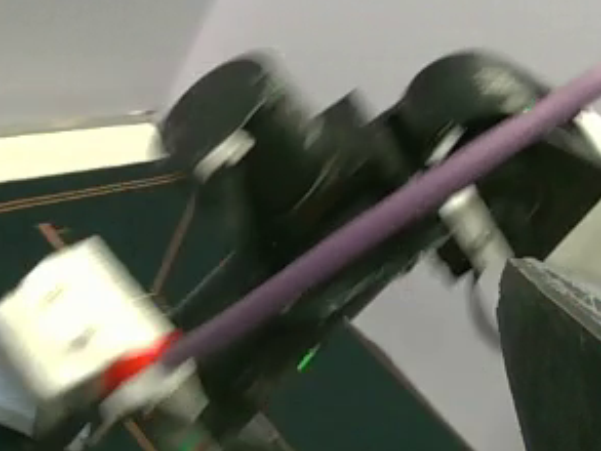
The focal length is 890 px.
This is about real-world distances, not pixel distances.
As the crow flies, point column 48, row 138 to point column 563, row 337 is 969 mm.
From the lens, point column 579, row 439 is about 116 mm away.
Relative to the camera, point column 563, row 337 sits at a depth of 121 mm.
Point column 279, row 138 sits 321 mm from the camera.
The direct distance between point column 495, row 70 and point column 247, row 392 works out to 164 mm.
